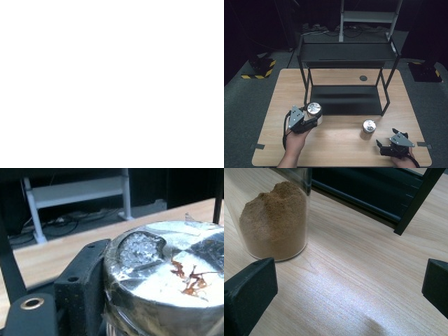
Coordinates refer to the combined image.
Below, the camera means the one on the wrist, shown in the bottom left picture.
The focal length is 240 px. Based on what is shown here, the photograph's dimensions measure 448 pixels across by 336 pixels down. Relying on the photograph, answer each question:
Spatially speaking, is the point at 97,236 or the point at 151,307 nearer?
the point at 151,307

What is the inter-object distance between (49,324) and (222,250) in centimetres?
6.0

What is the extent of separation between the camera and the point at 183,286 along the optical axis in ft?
0.216

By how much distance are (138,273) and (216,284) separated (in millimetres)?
24

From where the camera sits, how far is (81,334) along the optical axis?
0.252 ft

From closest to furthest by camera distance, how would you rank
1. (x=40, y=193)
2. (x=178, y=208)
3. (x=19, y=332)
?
(x=19, y=332) < (x=178, y=208) < (x=40, y=193)

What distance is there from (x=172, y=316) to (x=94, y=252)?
40mm

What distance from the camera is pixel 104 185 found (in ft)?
5.752

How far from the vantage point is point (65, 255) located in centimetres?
34.9

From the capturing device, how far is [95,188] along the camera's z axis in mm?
1737

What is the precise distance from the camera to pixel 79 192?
67.22 inches

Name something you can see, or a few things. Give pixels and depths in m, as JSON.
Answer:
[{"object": "jar", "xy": [186, 287], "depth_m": 0.066}]

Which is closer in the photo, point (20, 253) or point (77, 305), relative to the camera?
point (77, 305)

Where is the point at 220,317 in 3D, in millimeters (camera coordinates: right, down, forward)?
(29, 18, 61)

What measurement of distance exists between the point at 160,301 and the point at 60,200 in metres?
1.693

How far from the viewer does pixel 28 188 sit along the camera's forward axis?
158.6cm

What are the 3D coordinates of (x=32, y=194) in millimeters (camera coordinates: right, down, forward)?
(-491, -361, 1609)

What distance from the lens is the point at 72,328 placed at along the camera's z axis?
0.077 m
